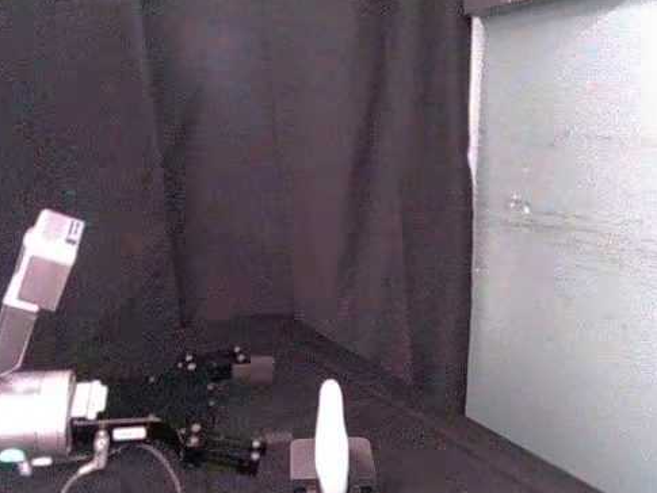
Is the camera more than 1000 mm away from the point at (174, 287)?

No

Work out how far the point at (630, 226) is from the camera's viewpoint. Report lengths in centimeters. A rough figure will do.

72 cm or so.

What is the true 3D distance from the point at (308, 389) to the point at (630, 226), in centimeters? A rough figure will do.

approx 47 cm

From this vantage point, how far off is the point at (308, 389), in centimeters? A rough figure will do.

Around 65 cm.

